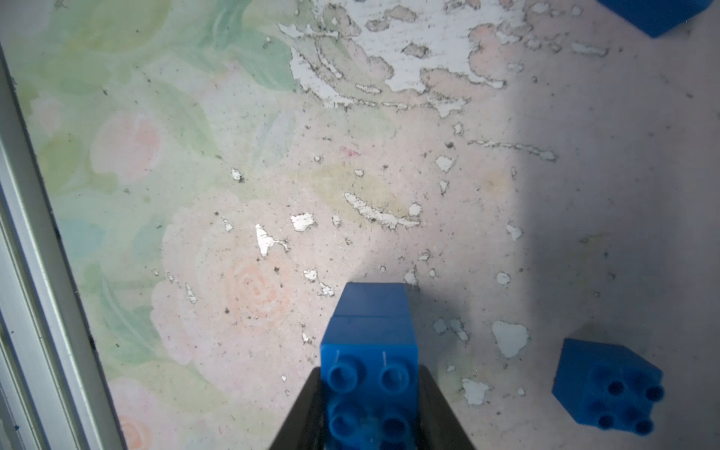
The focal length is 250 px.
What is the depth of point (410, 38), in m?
0.118
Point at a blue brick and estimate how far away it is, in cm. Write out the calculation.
Location: (608, 389)
Edges: (599, 427), (619, 346)
Span in the image = sqrt((619 - 599)**2 + (427 - 346)**2) = 83 px
Actual span ~ 3.7 cm
Distance = focal length * actual span / span in the image = 250 * 3.7 / 83 = 11.1 cm
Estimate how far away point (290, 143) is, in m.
0.128
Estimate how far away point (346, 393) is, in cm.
8.1
